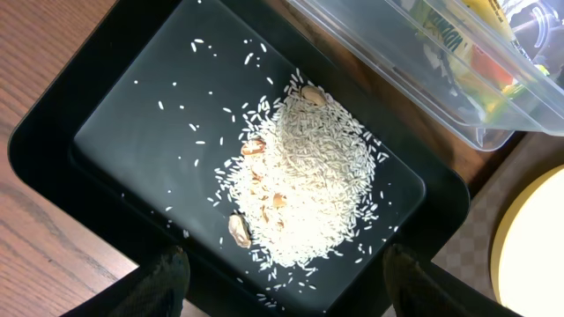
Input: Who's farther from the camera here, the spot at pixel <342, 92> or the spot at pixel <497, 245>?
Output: the spot at pixel <497, 245>
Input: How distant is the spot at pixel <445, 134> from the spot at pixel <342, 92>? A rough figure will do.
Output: 10 cm
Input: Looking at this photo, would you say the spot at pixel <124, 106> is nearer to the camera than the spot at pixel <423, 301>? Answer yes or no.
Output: no
